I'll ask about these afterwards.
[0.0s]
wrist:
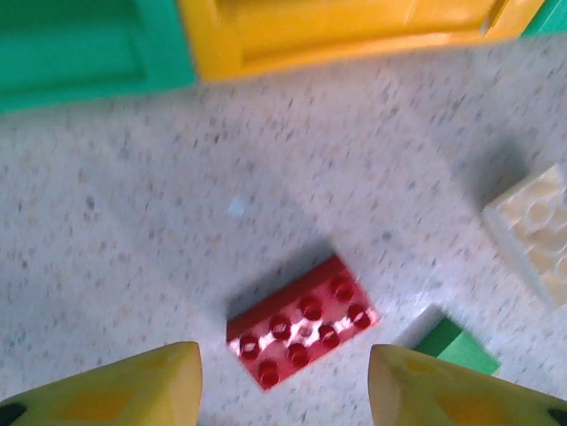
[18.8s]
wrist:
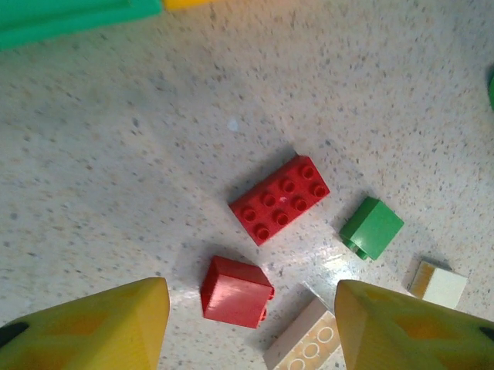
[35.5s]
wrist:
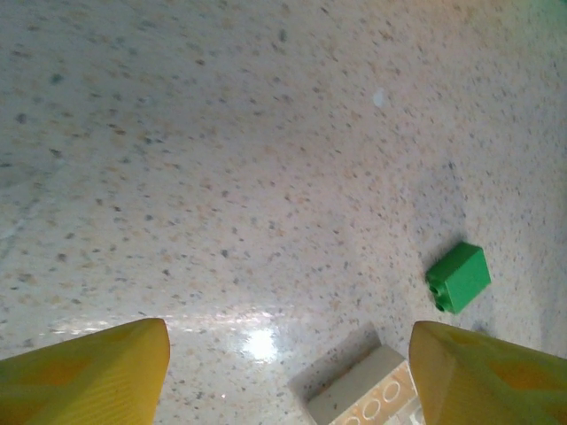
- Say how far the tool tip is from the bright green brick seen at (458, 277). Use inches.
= 7
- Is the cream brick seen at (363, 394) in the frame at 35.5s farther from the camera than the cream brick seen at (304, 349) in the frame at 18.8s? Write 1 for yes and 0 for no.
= 0
